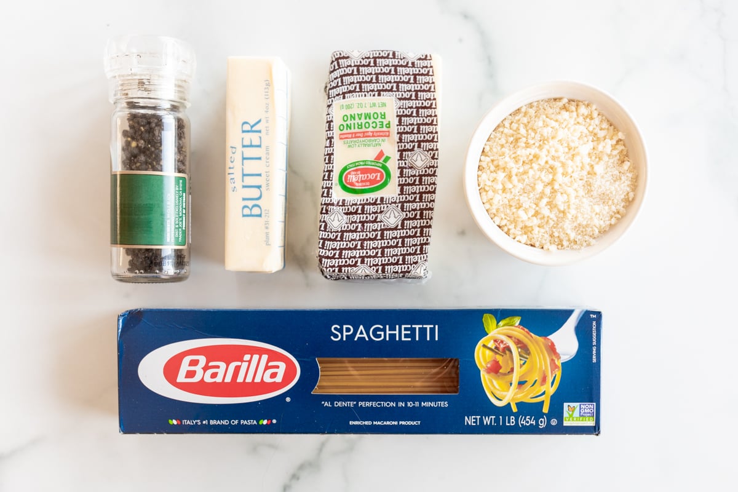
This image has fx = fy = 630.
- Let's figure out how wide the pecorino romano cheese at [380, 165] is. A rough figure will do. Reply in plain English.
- roughly 6 cm
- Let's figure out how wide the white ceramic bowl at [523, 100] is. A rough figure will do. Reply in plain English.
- roughly 10 cm
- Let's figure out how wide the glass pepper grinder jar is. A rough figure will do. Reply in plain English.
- roughly 4 cm
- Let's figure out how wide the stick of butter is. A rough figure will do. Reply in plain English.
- roughly 3 cm
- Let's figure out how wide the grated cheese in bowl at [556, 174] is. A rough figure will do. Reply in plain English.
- roughly 9 cm
